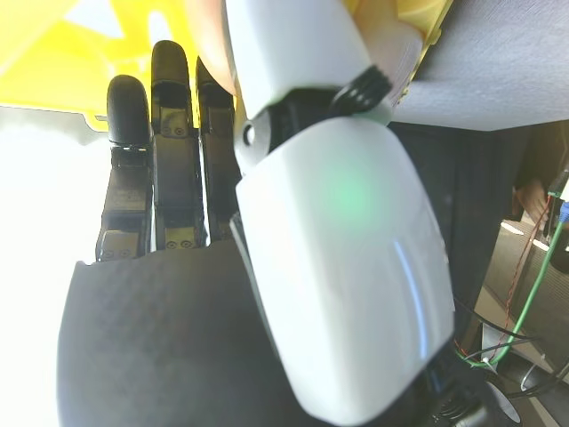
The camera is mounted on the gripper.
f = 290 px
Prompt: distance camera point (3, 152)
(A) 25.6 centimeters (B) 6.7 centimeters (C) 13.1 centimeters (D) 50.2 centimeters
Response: (A) 25.6 centimeters

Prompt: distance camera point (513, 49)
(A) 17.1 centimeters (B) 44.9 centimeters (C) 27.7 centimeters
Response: (A) 17.1 centimeters

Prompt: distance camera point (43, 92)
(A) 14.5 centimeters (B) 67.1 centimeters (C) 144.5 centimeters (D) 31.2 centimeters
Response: (A) 14.5 centimeters

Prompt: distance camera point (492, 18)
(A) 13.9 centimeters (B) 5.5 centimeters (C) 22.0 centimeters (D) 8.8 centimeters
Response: (A) 13.9 centimeters

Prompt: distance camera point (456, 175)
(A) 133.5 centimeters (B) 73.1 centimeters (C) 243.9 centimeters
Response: (B) 73.1 centimeters

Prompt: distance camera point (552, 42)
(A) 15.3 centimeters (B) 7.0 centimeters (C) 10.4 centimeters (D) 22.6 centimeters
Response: (A) 15.3 centimeters

